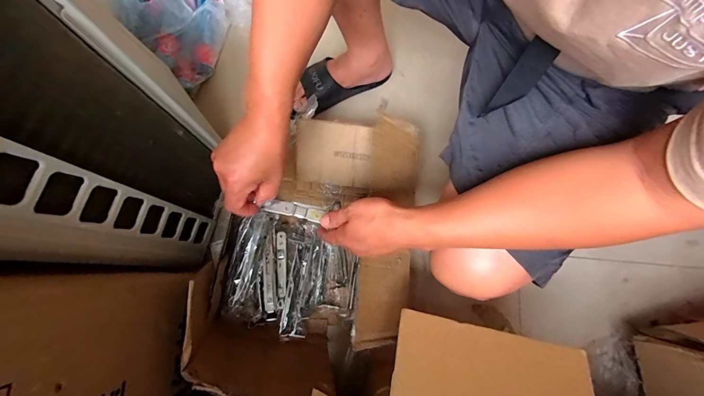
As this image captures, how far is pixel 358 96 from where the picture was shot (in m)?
0.777

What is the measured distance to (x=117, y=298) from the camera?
0.363 metres

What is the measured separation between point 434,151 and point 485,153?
388 mm

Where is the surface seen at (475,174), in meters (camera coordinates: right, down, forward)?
(0.164, -0.032, 0.407)

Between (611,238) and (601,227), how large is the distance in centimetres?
1.4

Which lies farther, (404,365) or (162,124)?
(162,124)

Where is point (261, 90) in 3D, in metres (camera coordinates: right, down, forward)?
(-0.111, -0.132, 0.376)

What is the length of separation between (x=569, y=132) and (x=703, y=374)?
1.681ft

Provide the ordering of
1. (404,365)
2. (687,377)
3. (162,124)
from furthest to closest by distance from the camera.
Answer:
(687,377), (162,124), (404,365)

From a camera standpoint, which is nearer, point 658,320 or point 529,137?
point 529,137

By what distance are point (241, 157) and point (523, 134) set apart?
0.356 meters

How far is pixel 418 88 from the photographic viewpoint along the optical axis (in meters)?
0.793

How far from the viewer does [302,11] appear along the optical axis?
339 millimetres

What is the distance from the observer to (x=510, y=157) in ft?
1.281

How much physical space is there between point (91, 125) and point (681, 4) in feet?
1.728

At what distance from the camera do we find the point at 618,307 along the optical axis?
2.238 ft

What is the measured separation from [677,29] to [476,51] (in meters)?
0.302

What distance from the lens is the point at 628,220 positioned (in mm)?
270

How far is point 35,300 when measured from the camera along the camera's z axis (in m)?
0.274

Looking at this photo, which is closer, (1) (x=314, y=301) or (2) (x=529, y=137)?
(2) (x=529, y=137)

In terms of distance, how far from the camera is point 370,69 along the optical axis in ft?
2.303

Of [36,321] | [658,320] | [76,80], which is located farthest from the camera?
[658,320]

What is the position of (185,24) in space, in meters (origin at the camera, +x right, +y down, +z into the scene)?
(-0.401, -0.415, 0.739)
